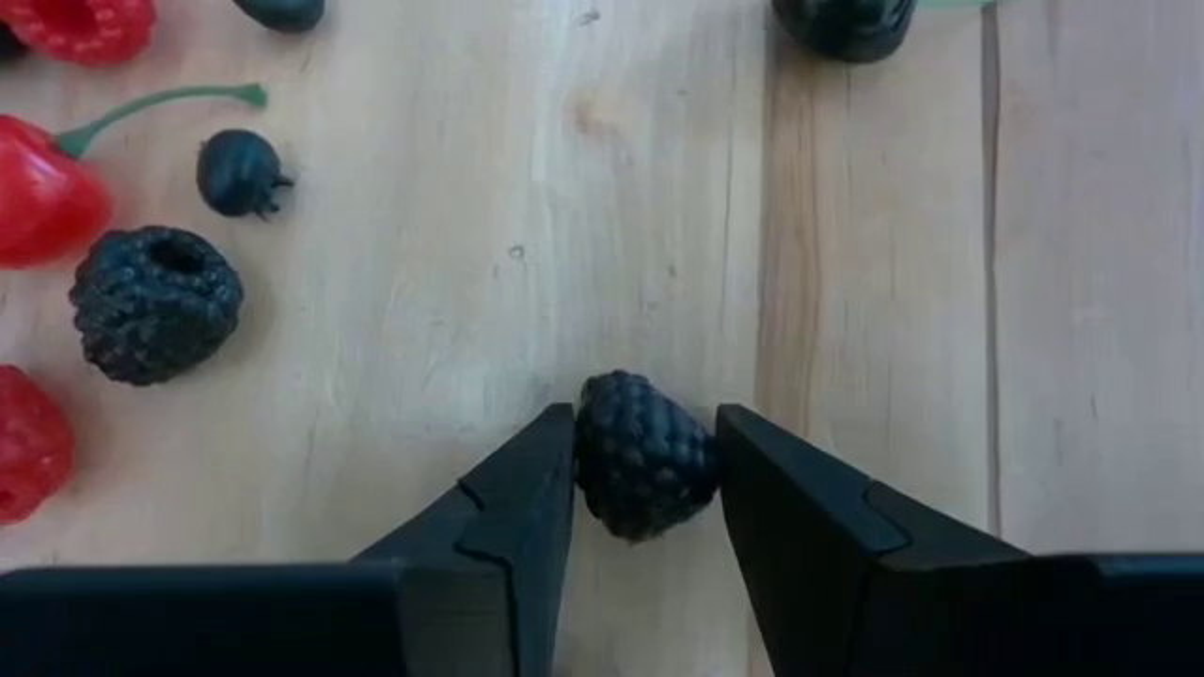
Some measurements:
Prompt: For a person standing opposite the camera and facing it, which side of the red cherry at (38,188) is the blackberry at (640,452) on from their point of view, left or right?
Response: left

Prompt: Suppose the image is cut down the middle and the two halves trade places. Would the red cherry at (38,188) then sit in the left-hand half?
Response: no

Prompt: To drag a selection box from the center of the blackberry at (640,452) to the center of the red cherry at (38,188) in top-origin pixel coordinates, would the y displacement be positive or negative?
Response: negative

